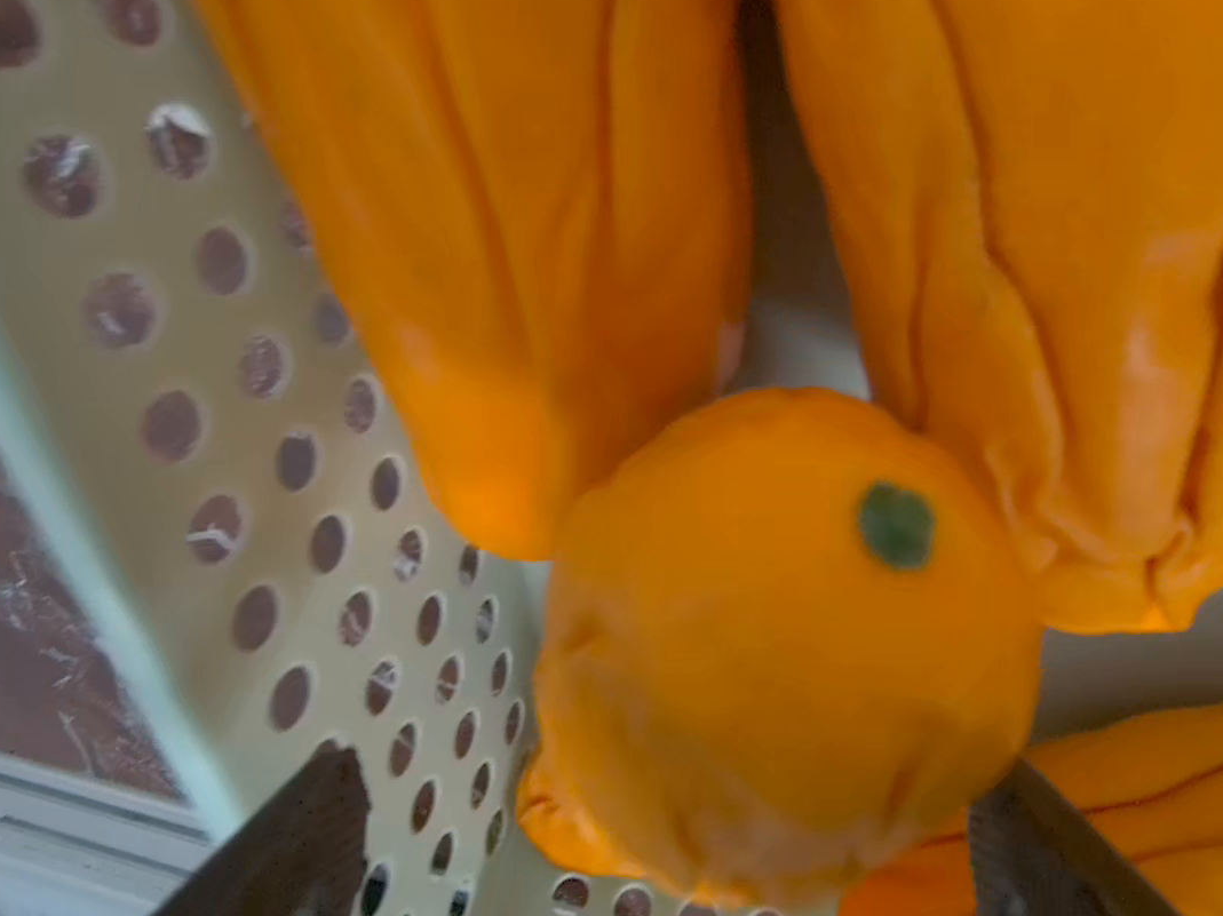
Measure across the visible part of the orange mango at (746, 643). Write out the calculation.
Real span ≈ 5.1 cm
Edge pixels: (546, 614), (1038, 686)
Span in pixels = √((1038 − 546)² + (686 − 614)²) = 497 px
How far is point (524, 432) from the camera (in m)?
0.099
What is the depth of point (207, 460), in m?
0.104
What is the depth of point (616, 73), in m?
0.078
